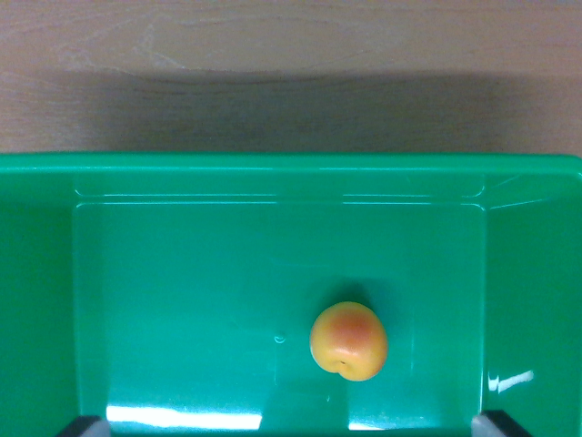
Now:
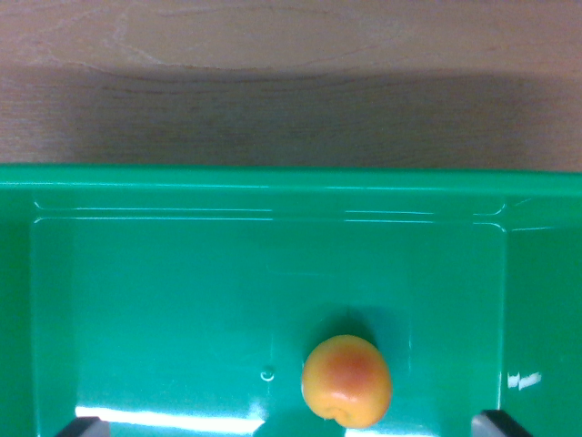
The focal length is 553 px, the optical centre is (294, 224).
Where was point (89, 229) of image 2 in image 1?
[123, 213]
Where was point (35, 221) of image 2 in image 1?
[75, 207]
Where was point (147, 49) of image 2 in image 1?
[172, 56]
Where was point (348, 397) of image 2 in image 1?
[350, 352]
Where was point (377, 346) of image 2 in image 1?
[376, 313]
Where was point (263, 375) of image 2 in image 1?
[276, 339]
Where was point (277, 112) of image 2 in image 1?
[285, 109]
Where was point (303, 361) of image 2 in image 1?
[310, 326]
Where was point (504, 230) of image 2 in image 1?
[483, 209]
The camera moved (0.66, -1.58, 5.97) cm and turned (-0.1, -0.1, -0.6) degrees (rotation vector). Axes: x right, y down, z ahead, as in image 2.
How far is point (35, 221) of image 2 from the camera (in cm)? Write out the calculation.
Same point in image 1: (75, 207)
Lens distortion: small
Corrected for the turn = (75, 207) rotated by (0.1, 0.1, 0.6) degrees = (76, 204)
Shift in x = 76 − 35 = 41 px
Pixels from centre = 76 − 294 = -218 px
Depth = (focal length × move right − pixels from centre × move ahead) ÷ shift = (553 × 0.66 − (-218) × 5.97) ÷ 41 = (364.98 − (-1301.46)) ÷ 41 = 1666.44 ÷ 41 = 40.6 cm
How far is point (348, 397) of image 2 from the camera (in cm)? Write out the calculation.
Same point in image 1: (350, 352)
Lens distortion: small
Corrected for the turn = (350, 352) rotated by (0.1, 0.1, 0.6) degrees = (350, 352)
Shift in y = 352 − 397 = -45 px
Pixels from centre = 352 − 224 = 128 px
Depth = (focal length × move down − pixels from centre × move ahead) ÷ shift = (553 × (-1.58) − 128 × 5.97) ÷ (-45) = (-873.74 − 764.16) ÷ (-45) = -1637.9 ÷ (-45) = 36.4 cm
